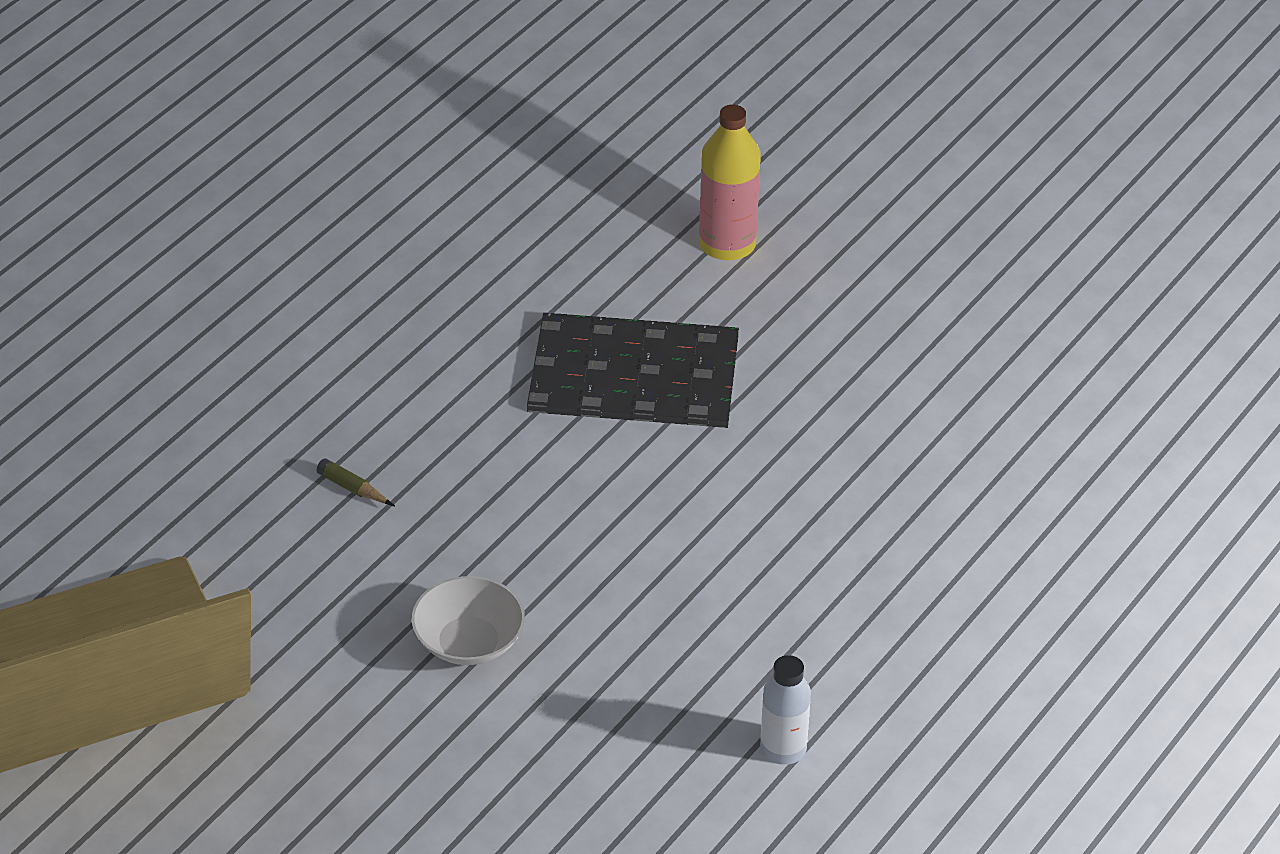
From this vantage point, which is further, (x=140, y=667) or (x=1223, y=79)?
(x=1223, y=79)

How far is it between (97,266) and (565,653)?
810 mm

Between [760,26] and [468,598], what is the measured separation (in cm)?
105.5

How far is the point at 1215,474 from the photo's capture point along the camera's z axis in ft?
12.237

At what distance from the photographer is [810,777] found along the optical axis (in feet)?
11.197

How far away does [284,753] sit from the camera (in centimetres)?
342.5

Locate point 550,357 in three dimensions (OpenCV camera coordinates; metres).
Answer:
(-0.101, -0.078, 3.832)

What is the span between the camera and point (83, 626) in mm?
3528

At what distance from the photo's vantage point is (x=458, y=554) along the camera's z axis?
3.626 metres

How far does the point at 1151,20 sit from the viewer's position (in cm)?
431.2

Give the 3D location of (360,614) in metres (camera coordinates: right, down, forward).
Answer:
(-0.292, 0.196, 3.562)

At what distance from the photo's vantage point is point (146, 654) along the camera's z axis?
10.932 ft

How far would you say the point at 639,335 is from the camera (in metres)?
3.861

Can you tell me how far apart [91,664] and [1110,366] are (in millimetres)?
1232

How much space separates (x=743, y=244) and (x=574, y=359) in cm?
27.0

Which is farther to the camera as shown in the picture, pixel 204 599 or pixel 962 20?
pixel 962 20

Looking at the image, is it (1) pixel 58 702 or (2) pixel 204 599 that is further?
(2) pixel 204 599
